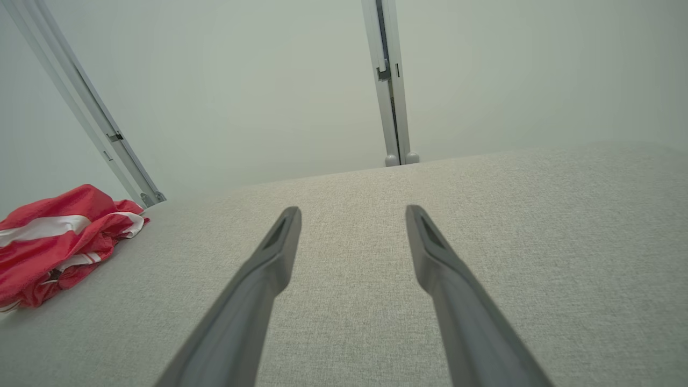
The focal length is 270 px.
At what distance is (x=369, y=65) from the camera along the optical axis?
737mm

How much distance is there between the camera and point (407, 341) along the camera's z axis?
0.21m

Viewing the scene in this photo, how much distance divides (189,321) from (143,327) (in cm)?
6.1

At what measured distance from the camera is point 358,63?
73.7 centimetres

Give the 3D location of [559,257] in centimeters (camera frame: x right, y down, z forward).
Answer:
(20.1, 6.1, 24.4)

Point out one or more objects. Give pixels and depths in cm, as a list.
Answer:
- garment (54,241): 39.0 cm

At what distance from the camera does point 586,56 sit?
63.0 centimetres

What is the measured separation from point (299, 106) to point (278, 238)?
0.79m

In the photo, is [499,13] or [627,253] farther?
[499,13]

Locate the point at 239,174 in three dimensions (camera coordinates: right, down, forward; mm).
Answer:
(-389, -66, 990)

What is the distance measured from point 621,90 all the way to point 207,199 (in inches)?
41.09

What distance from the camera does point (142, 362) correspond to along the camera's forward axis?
0.26 m

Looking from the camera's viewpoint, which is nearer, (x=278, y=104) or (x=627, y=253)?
(x=627, y=253)

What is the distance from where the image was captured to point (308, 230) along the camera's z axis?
0.36 meters

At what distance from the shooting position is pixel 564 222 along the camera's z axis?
27.9cm

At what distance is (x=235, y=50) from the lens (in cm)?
76.7

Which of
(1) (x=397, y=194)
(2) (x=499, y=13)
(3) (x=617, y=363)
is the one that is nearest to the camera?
(3) (x=617, y=363)

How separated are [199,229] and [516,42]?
0.82m
